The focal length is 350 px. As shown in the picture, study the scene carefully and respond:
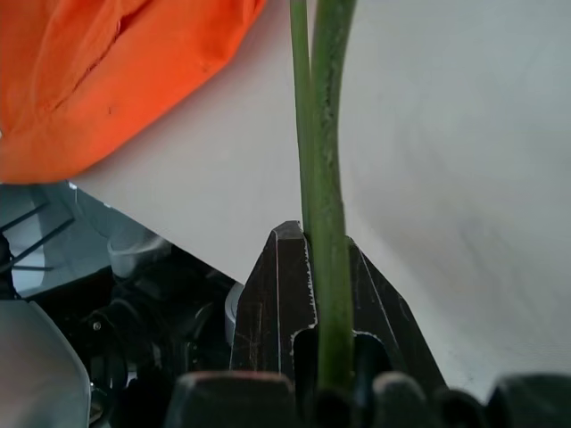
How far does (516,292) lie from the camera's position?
0.113 meters

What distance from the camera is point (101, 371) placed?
10.44 inches

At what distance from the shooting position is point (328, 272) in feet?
0.222

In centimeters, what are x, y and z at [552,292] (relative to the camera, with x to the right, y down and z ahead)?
(8.4, 2.4, 10.8)

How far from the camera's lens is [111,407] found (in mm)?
261

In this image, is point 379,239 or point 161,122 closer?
point 379,239

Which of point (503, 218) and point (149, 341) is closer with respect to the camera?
point (503, 218)

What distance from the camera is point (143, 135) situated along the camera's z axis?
0.723 feet

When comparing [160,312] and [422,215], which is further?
[160,312]

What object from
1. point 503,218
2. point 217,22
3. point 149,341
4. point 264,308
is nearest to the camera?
point 264,308

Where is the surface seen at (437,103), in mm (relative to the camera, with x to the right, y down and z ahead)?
(53, -37, 119)

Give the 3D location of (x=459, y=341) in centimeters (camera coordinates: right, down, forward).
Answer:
(6.4, 4.6, 12.5)

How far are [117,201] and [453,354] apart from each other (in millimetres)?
225

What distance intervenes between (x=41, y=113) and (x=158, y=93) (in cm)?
9.2

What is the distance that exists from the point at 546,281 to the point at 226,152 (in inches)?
5.52

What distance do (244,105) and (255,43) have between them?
0.028 m

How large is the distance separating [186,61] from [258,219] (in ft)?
0.286

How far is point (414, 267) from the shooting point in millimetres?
131

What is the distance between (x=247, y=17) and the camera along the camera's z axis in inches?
6.00

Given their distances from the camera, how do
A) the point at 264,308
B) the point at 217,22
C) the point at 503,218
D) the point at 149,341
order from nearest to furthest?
the point at 264,308, the point at 503,218, the point at 217,22, the point at 149,341

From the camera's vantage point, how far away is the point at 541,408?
0.045 m

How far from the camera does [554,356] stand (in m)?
0.110
